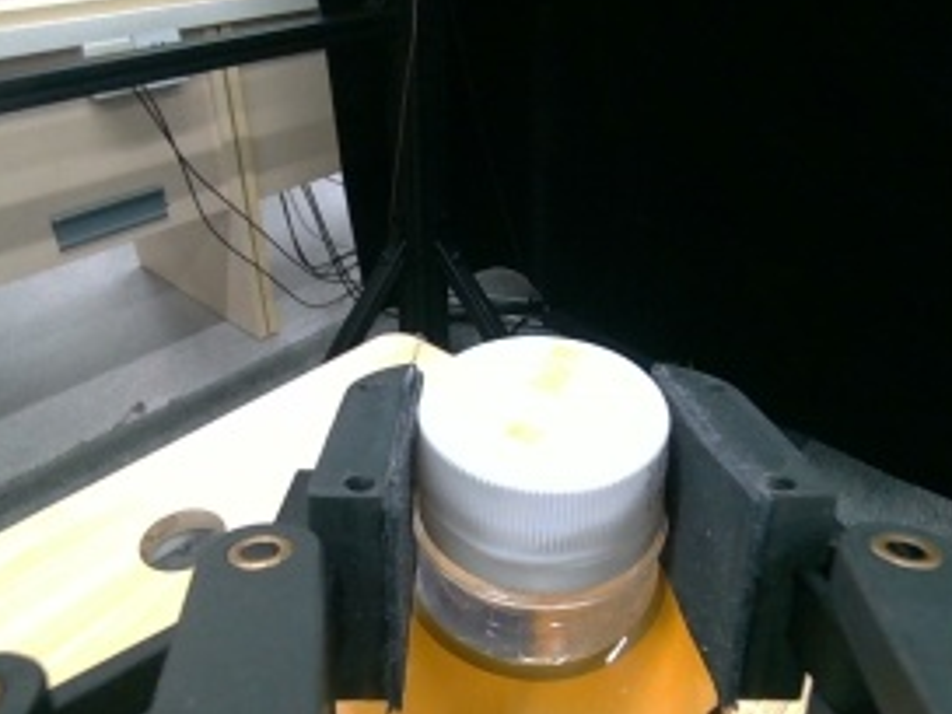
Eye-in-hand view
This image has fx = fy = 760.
Measure the width of the white cap from the image. Answer: around 27 mm
Estimate how far from the lens the white cap is. Answer: around 88 mm
What is the Euclidean distance between the white cap seen at (x=544, y=421) and the bottle seen at (x=561, y=694)? Answer: around 30 mm
